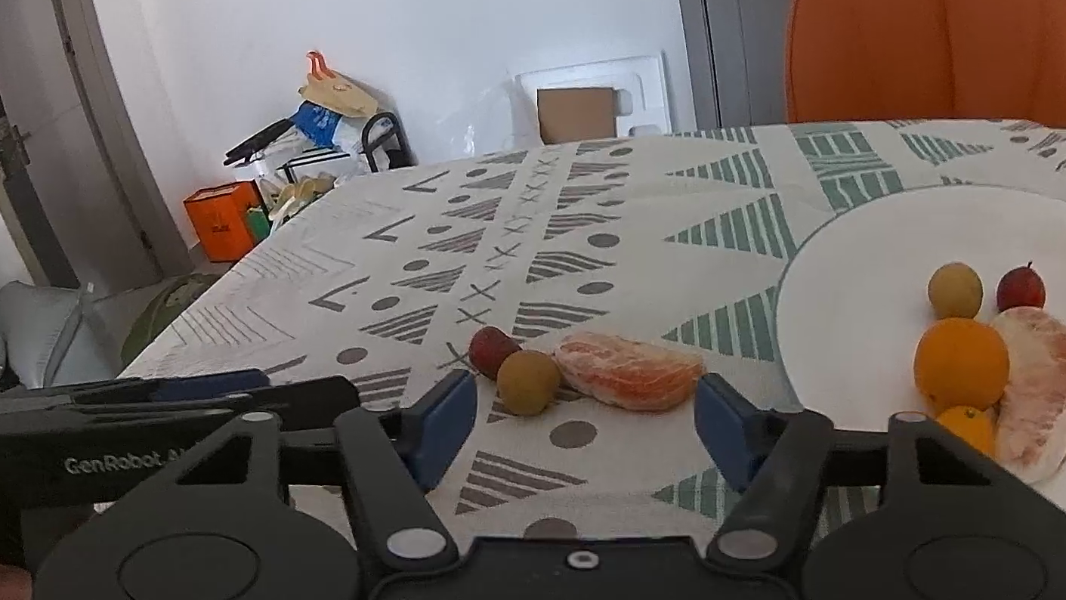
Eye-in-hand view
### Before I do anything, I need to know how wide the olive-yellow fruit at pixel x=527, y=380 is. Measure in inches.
Around 1.0 in.

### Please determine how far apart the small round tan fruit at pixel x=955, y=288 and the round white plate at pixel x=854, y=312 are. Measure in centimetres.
Around 4.7 cm.

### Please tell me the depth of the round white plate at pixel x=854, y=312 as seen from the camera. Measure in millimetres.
Around 211 mm.

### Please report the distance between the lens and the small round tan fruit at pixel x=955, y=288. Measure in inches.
Around 7.8 in.

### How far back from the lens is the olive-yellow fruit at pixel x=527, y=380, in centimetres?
Around 22.1 cm.

